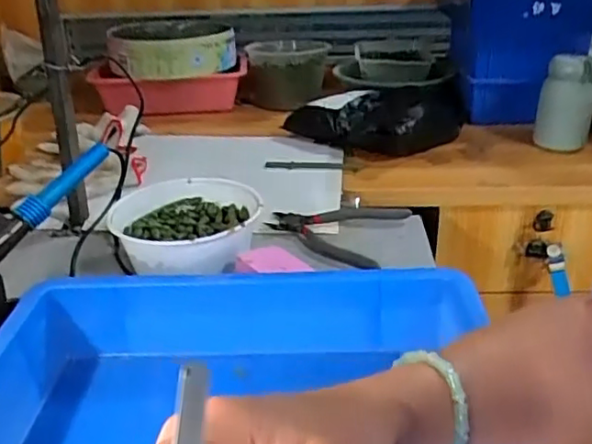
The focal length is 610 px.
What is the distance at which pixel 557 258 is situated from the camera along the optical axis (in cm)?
87.0

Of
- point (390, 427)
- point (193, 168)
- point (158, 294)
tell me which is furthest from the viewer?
point (193, 168)

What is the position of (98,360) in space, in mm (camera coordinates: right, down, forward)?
(-174, 122, 535)

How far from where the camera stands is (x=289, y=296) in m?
0.52

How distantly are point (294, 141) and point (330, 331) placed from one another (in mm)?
589

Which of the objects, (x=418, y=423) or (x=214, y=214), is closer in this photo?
(x=418, y=423)

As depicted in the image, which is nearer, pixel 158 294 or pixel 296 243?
pixel 158 294

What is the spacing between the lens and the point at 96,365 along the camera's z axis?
1.735 feet

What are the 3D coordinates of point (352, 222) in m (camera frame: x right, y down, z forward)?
(0.073, 0.001, 0.782)

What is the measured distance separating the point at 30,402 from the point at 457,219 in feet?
2.02

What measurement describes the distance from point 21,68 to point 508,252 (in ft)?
3.65

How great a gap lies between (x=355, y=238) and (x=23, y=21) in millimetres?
986

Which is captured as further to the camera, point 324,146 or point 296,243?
point 324,146

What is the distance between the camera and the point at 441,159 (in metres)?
0.96

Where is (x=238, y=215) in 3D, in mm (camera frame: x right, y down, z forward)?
(-69, -8, 723)

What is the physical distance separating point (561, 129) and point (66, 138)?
0.76 meters

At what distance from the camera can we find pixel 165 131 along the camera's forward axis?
3.747 ft

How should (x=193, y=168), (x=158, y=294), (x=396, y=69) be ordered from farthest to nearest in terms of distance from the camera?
(x=396, y=69), (x=193, y=168), (x=158, y=294)

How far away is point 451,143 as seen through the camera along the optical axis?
1008mm

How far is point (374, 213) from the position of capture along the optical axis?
2.616 ft

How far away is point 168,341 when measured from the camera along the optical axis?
540mm

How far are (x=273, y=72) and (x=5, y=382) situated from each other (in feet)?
3.07

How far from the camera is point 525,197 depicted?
2.820 feet
